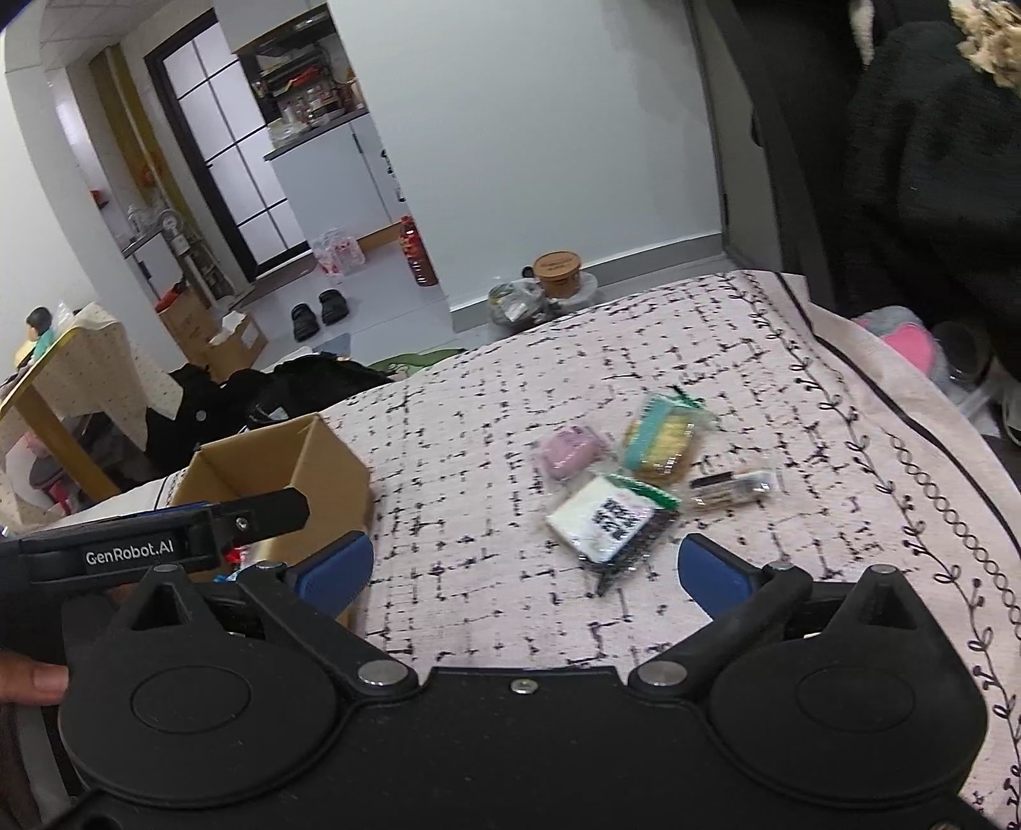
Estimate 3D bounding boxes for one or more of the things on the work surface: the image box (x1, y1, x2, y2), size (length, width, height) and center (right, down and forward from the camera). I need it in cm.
- small clear plastic package: [682, 459, 780, 512], [6.3, 2.8, 2.7], [13.5, 4.5, 26.5] cm
- small clear plastic package: [547, 474, 680, 597], [7.6, 6.2, 2.2], [6.5, 6.4, 28.8] cm
- small clear plastic package: [621, 389, 715, 486], [6.4, 4.3, 2.6], [10.5, 1.8, 31.1] cm
- pink packaged item: [539, 425, 606, 481], [4.5, 3.3, 1.9], [4.4, 2.9, 34.0] cm

